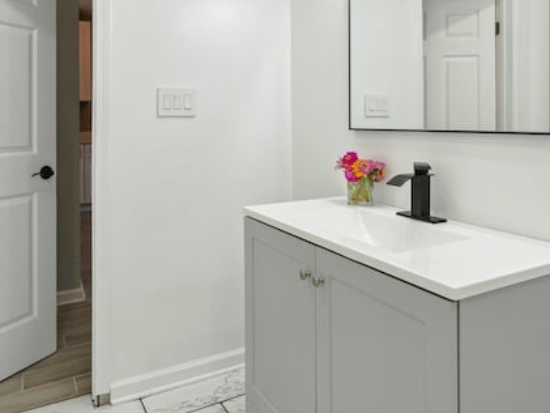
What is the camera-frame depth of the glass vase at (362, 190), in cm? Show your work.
Edge pixels: (347, 191), (374, 191)
True size across the line of sight: about 10.0 cm
Size in pixels = 374 - 347 = 27 px
Focal length: about 470 px
Distance from the camera = focal length * true size / size in pixels = 470 * 10.0 / 27 = 174.1 cm
